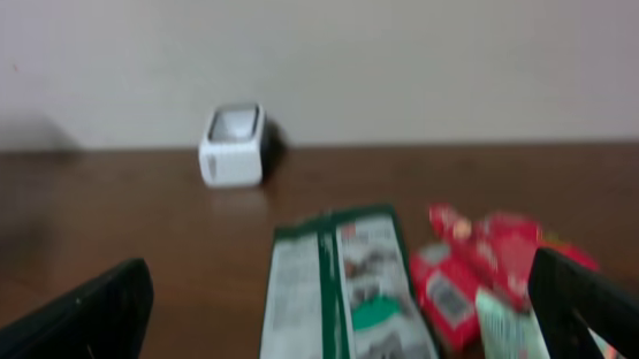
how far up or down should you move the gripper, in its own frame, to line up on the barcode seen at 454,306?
154 mm down
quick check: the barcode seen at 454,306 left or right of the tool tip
Right
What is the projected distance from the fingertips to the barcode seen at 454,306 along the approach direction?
136 mm
